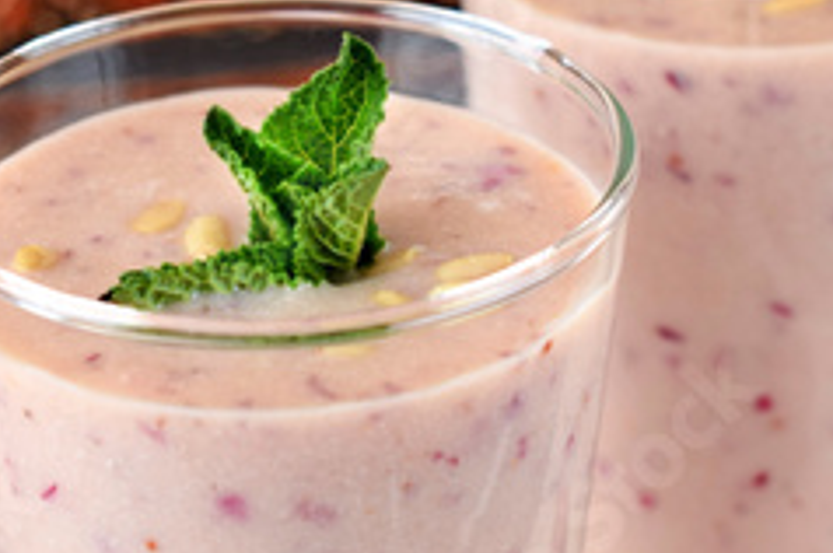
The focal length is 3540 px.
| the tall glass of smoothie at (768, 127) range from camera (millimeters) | 461 |
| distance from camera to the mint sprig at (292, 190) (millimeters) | 403 |
